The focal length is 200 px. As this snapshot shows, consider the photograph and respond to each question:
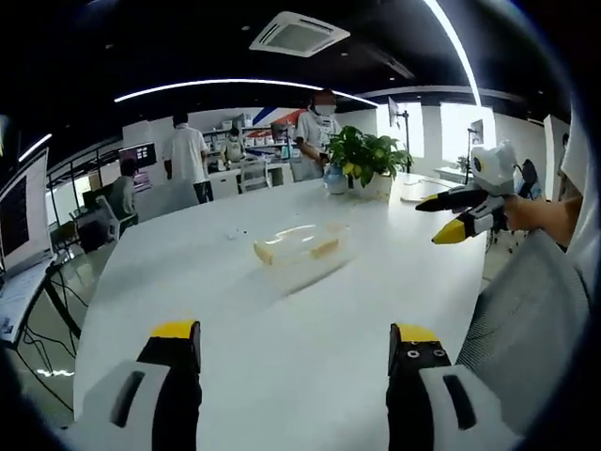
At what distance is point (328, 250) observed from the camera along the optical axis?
34.1cm

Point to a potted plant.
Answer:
(363,158)

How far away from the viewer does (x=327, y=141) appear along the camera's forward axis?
1.629 metres

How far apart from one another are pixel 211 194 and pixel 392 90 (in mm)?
5470

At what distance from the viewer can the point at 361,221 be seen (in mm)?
609

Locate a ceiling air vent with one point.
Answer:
[300,34]

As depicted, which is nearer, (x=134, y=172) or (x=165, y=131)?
(x=134, y=172)

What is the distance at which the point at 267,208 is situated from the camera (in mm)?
828

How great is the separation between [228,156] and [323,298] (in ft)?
16.406

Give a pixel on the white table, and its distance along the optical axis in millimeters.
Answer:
(235, 376), 185 millimeters

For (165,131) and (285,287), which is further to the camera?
(165,131)

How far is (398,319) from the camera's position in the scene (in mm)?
245

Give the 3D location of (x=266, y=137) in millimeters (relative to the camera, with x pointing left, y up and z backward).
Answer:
(959, 2907, -5546)

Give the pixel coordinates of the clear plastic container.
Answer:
[300,247]

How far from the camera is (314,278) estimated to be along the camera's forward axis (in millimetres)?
363

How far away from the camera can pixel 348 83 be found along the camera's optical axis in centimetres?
424.2

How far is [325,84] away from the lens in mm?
4337

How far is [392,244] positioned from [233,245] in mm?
414

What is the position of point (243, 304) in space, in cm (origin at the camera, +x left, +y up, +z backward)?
(9.0, -12.0, -30.7)

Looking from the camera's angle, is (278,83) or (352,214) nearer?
(352,214)

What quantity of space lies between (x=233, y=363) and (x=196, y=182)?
258.2cm
